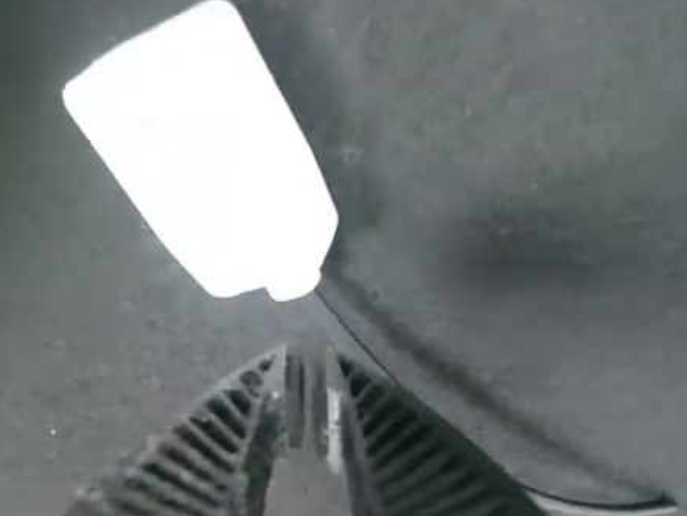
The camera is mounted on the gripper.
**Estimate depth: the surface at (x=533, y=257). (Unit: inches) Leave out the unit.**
5.9

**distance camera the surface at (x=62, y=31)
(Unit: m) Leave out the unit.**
0.136

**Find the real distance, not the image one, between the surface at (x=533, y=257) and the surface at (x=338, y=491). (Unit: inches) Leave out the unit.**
3.7

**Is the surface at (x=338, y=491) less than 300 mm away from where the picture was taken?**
Yes.

